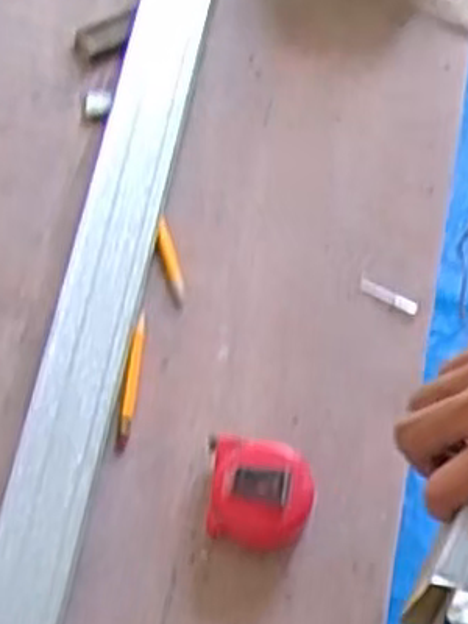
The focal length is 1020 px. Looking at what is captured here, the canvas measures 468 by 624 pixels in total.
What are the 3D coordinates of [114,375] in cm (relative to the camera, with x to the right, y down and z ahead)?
(-7.8, 4.1, 66.5)

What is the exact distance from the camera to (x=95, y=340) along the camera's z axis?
2.196 ft

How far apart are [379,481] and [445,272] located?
3.139 feet

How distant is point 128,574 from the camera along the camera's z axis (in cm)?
60.7

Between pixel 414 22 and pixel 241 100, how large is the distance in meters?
0.152

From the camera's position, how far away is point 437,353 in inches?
60.15

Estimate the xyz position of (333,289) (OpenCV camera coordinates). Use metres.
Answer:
(0.067, -0.014, 0.709)

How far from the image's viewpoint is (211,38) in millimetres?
794

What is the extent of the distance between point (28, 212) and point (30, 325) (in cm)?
8.9

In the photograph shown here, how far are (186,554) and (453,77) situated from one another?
0.414 metres

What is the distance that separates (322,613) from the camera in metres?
0.601

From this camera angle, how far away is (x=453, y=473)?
0.440 m

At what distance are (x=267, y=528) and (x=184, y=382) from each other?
0.124 m

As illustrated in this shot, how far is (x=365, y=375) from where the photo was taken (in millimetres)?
678

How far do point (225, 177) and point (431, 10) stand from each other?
22.5 centimetres

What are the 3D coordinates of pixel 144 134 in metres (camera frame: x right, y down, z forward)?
(-0.063, -0.122, 0.740)

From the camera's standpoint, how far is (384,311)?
701 mm

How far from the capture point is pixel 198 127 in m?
0.766
